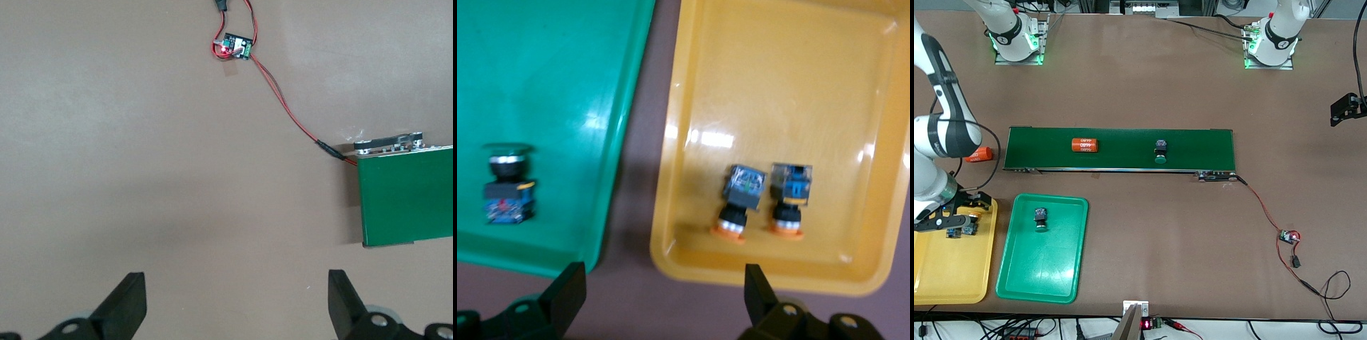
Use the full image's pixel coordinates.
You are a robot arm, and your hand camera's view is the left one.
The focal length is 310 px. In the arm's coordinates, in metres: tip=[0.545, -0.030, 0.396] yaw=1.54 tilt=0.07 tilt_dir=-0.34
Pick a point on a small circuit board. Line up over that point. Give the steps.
Small circuit board: pixel (233, 45)
Going straight down, the gripper lands at: (257, 161)
Error right in the picture ≈ -0.037 m
Error up in the picture ≈ 0.200 m
Picture right, in the arm's axes = (cos(yaw), sin(yaw)) = (cos(1.54), sin(1.54)) = (0.031, 1.000)
Picture up, in the arm's axes = (-sin(yaw), cos(yaw)) = (-1.000, 0.031)
Move = error right × picture right + error up × picture up = -0.037 × (0.031, 1.000) + 0.200 × (-1.000, 0.031) = (-0.201, -0.031) m
Target = tip + move = (0.545, -0.030) + (-0.201, -0.031) = (0.344, -0.061) m
Length of the move = √((-0.201)² + (-0.031)²) = 0.203 m
Lined up before moving (within 0.02 m)? 0.203 ≥ 0.02, so no
